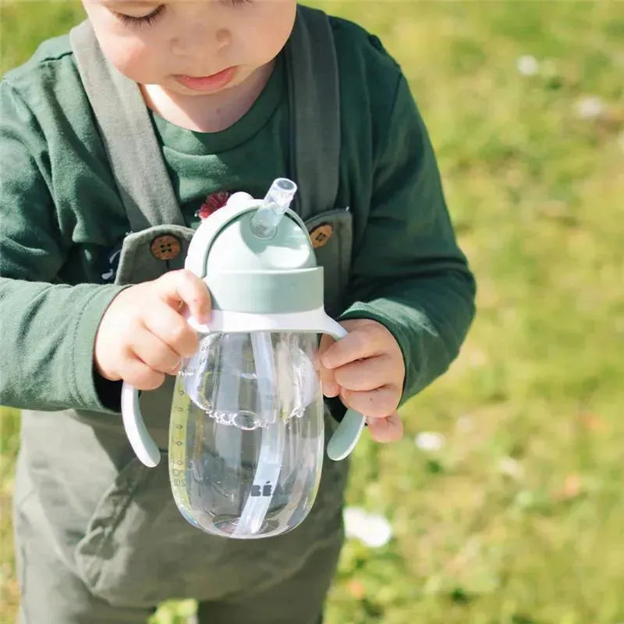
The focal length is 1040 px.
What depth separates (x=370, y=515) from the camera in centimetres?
204

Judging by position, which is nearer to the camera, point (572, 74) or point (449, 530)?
point (449, 530)

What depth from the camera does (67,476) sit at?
1.37 m

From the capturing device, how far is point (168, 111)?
1207 millimetres

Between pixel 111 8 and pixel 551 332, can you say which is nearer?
pixel 111 8

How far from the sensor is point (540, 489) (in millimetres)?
2146

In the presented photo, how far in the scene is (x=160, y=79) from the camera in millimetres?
1058

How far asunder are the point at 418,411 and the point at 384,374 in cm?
121

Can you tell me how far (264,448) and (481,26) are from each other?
9.19 ft

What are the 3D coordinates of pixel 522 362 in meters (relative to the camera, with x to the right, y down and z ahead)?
(0.49, 0.12, 2.42)

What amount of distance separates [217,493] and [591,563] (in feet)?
3.57

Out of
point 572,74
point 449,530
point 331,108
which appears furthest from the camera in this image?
point 572,74

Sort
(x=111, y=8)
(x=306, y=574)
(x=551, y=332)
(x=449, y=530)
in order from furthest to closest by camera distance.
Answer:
(x=551, y=332) > (x=449, y=530) > (x=306, y=574) > (x=111, y=8)

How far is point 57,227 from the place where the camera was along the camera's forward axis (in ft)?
3.91

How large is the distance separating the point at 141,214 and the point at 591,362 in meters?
1.52

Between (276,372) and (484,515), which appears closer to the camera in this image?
(276,372)

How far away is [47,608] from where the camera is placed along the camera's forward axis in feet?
4.66

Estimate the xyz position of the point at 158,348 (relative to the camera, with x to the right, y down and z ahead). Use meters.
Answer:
(-0.14, 0.03, 0.97)

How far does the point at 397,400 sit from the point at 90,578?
1.70 feet

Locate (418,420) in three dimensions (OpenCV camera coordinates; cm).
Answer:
(23, 24, 228)

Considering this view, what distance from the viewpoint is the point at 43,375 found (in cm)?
110

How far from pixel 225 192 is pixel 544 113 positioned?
223 centimetres

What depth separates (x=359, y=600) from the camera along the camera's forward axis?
1912 mm
